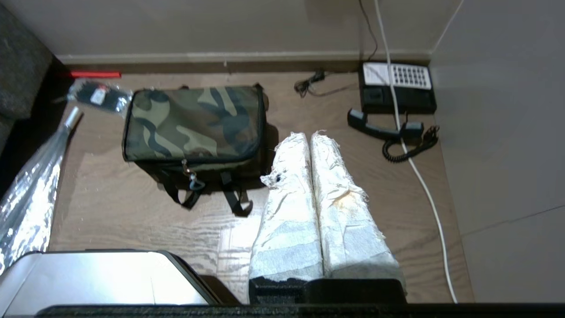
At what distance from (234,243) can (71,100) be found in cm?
69.9

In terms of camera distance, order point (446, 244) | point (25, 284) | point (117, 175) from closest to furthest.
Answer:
point (25, 284)
point (446, 244)
point (117, 175)

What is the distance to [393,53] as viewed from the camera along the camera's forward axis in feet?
2.734

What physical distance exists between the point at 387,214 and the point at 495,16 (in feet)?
1.575

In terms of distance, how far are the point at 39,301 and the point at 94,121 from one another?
0.578 m

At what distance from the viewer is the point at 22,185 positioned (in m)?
0.751

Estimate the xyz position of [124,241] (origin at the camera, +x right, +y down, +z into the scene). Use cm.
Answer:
(-40.4, 20.5, 72.1)

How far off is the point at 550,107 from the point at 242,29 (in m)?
0.678

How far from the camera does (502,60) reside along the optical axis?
549 mm

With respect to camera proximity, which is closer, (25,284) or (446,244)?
(25,284)

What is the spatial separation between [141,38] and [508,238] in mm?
1003

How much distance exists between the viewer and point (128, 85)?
35.95 inches

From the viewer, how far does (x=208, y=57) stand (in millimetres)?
858

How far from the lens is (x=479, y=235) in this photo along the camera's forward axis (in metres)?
0.622

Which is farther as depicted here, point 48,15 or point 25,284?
point 48,15

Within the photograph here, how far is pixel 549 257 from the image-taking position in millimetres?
448

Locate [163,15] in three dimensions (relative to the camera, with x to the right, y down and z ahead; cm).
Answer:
(-31.2, -37.4, 73.2)

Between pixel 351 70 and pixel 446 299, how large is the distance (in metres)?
0.664

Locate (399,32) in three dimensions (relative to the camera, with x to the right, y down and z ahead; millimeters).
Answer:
(315, -348, 772)

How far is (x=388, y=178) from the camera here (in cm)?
75.7

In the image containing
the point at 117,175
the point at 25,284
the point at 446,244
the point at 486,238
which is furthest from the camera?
the point at 117,175

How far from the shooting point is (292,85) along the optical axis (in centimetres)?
88.6

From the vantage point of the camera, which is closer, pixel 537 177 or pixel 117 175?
pixel 537 177
